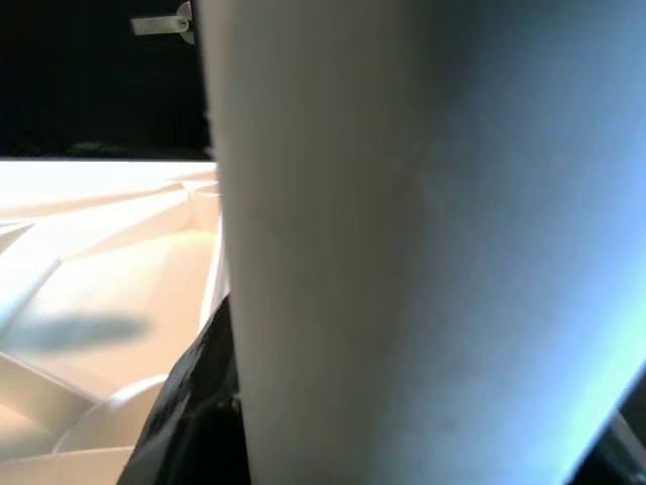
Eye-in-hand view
distance from camera to the spot at (87, 324) (inches)	7.0
distance the spot at (87, 324) to the spot at (505, 183) (inches)	7.3
depth of the spot at (617, 92) (inches)	1.7
the spot at (491, 278) z distance from camera (inches)	2.1
camera-to-spot at (502, 165) distance (inches)	1.9
camera-to-spot at (502, 471) distance (inches)	2.4
the spot at (259, 162) z-depth (inches)	1.9
the spot at (502, 471) / the spot at (617, 92) distance (inches)	2.1
